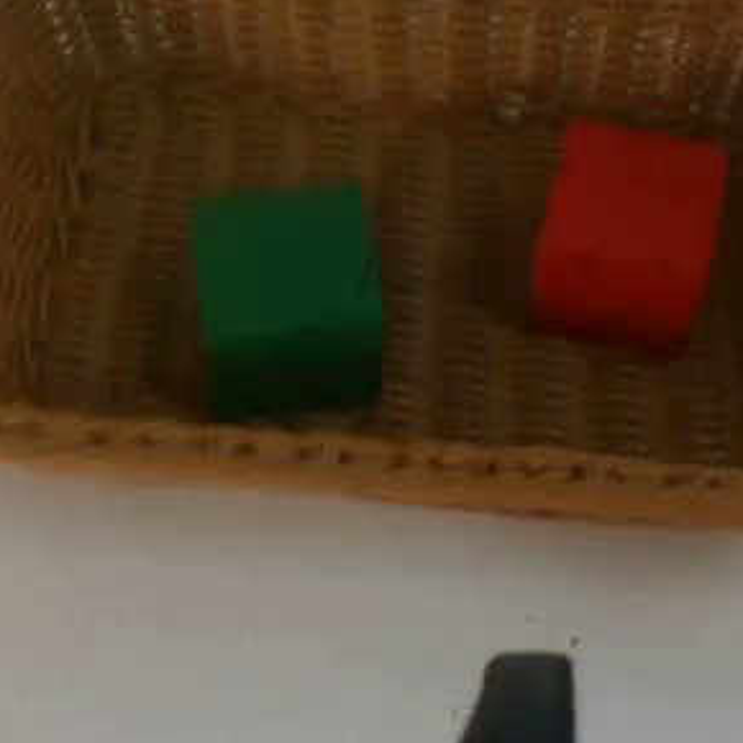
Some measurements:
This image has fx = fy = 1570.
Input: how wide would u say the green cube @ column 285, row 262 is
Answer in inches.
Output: approx. 1.9 inches
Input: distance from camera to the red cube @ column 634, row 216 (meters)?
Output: approx. 0.452 meters
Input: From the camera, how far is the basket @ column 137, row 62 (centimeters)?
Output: approx. 51.8 centimeters
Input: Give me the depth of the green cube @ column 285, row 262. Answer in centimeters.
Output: approx. 43.4 centimeters
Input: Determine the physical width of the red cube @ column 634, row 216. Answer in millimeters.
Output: approx. 49 millimeters
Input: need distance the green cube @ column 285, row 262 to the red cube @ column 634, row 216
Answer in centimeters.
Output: approx. 10.0 centimeters
